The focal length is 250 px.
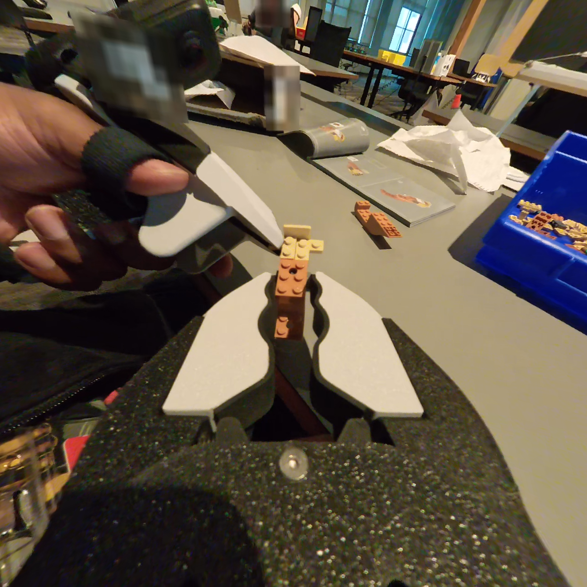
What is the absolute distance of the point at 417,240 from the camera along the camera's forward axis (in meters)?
0.281

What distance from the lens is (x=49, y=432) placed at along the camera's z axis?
0.132 m

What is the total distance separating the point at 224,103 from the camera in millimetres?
502

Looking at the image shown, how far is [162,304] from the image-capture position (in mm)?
247

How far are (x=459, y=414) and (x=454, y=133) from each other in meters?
0.576

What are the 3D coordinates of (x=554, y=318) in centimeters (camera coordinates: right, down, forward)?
(24.1, 2.3, 22.8)

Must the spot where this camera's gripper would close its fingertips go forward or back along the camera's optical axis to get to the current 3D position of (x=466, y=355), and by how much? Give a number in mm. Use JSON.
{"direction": "forward", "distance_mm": 37}

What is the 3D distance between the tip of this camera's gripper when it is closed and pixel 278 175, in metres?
0.246

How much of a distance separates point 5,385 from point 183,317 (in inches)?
4.35

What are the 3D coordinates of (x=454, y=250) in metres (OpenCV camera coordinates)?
(0.183, -0.048, 0.279)

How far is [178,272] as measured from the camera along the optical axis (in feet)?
0.726

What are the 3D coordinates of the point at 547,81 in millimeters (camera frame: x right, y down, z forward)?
(468, -391, 454)

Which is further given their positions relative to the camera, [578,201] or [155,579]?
[578,201]

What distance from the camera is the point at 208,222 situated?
0.418 ft

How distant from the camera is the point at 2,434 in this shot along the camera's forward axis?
118 millimetres

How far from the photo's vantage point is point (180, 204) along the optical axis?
5.02 inches

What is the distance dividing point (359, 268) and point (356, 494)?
199mm

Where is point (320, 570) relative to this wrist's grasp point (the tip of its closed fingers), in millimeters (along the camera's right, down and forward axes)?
(4, 52, -106)

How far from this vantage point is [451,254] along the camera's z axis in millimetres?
274

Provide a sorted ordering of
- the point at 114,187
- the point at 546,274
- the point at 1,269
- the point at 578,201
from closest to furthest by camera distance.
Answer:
the point at 114,187
the point at 1,269
the point at 546,274
the point at 578,201

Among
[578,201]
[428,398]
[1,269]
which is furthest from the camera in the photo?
[578,201]

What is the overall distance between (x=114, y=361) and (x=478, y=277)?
0.334 meters

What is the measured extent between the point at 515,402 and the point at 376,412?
0.164 m

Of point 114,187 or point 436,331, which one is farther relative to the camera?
point 436,331

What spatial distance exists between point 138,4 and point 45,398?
230 mm

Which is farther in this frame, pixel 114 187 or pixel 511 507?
pixel 114 187

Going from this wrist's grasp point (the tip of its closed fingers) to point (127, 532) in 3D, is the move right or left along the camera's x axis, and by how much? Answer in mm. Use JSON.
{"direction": "left", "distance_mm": 27}
